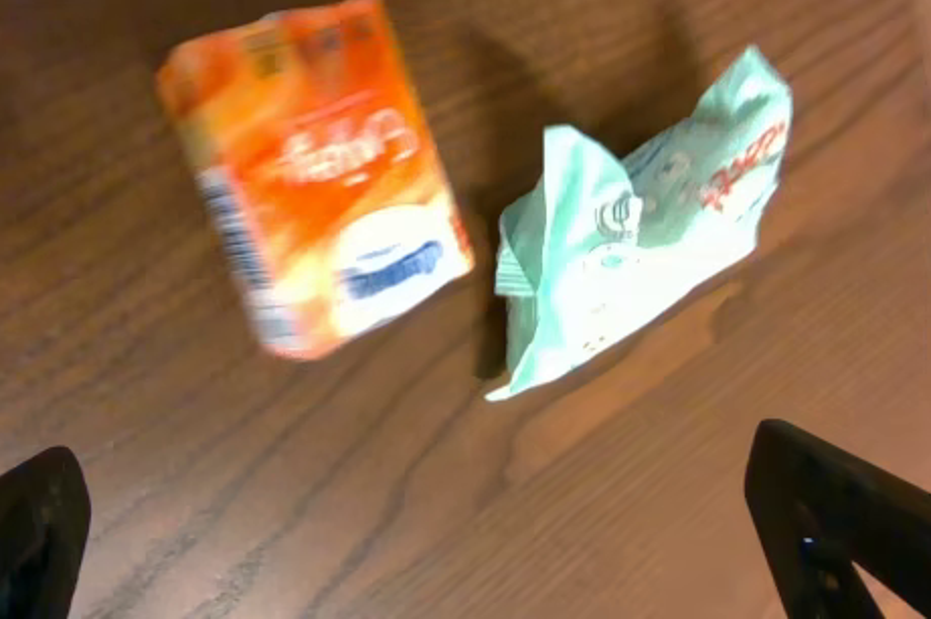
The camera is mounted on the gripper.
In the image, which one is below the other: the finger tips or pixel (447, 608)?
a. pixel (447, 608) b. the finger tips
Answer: a. pixel (447, 608)
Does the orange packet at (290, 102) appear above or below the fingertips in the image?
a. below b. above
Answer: b. above
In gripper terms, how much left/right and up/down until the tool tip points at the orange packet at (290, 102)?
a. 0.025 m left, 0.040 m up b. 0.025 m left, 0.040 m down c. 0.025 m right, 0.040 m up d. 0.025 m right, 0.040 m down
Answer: a. 0.025 m left, 0.040 m up
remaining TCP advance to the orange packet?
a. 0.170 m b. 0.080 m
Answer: b. 0.080 m
